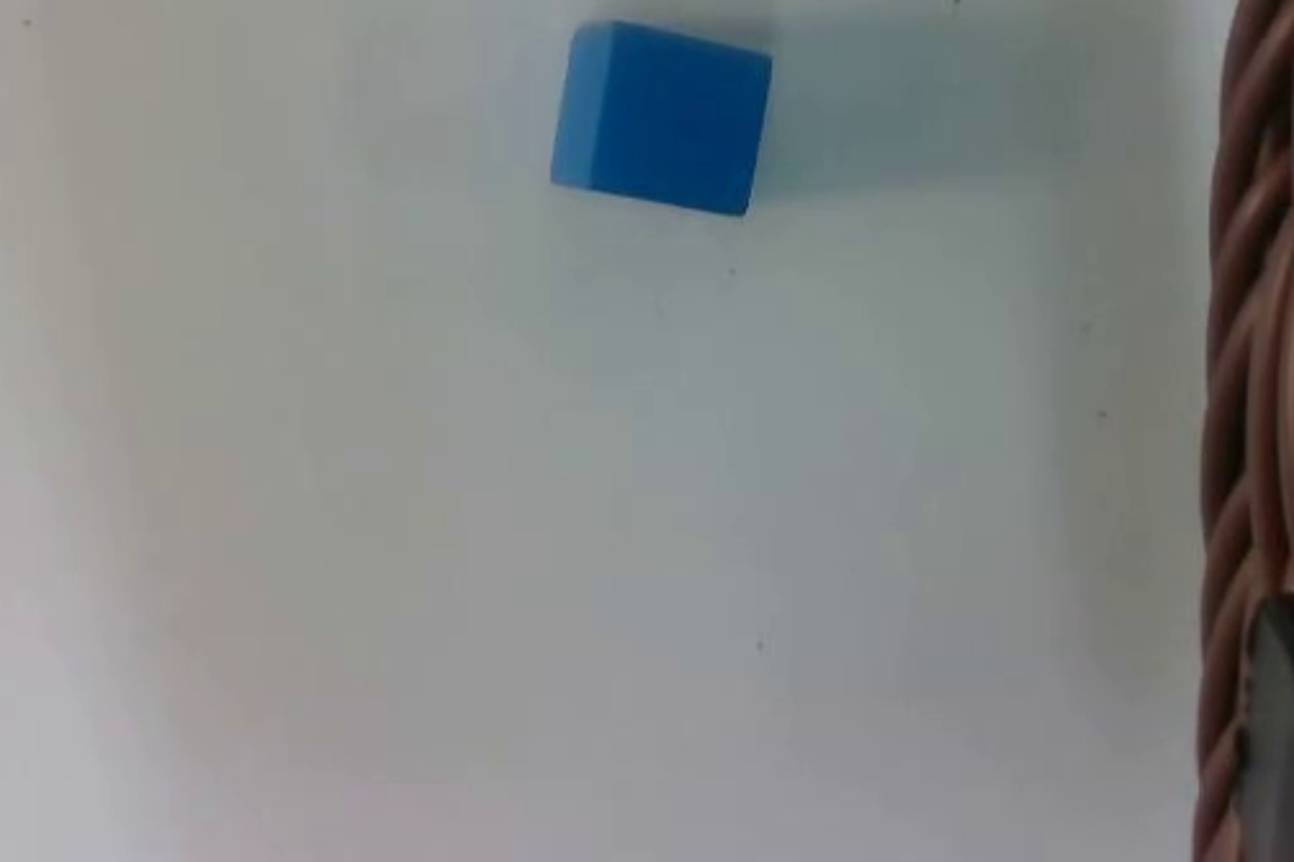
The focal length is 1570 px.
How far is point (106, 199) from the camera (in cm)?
26.3
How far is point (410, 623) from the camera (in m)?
0.28
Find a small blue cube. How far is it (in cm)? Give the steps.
Location: (659, 117)
Edges: (560, 97), (761, 133)
Size in the image = √((761 - 560)² + (133 - 97)²) = 204 px
Actual size ≈ 3.6 cm
Distance from the camera = focal length × actual size / size in the image = 1570 × 3.6 / 204 = 27.7 cm
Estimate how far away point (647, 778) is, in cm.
30.2
